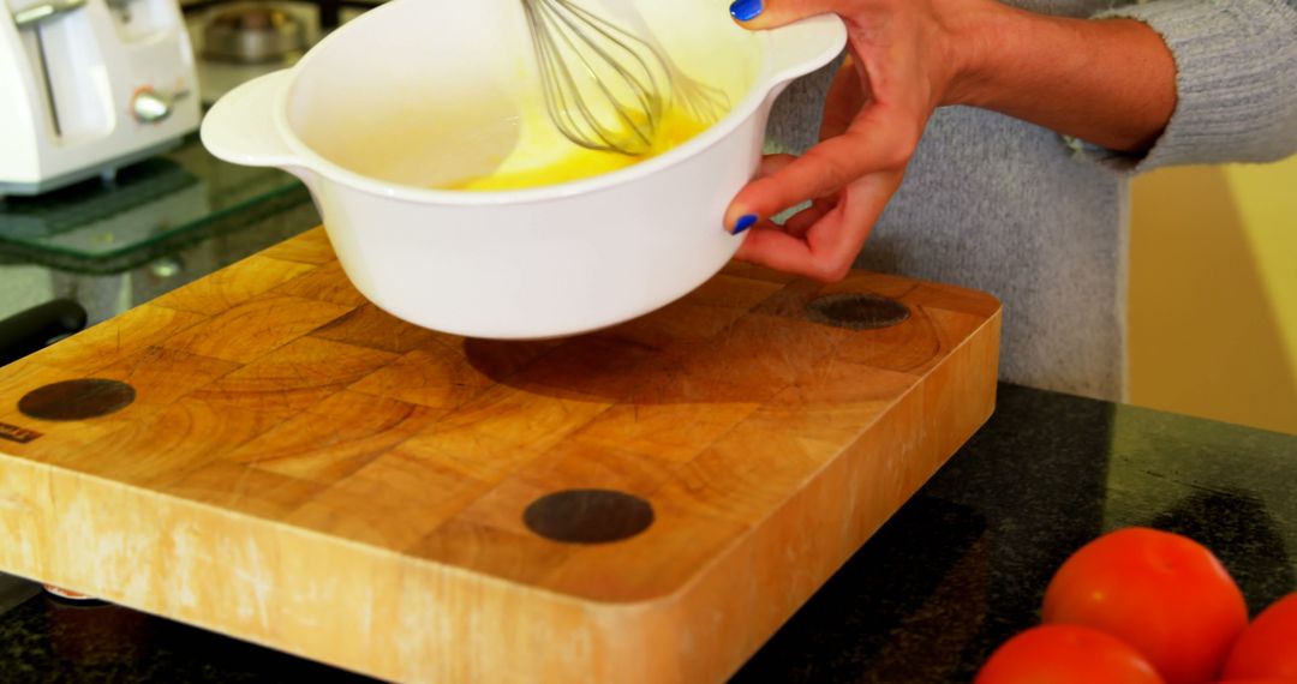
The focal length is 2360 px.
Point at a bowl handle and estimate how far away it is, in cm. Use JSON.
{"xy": [249, 124], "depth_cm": 93.4}
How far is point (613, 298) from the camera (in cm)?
89.3
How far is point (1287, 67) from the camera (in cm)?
112.5
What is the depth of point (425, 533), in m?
0.848
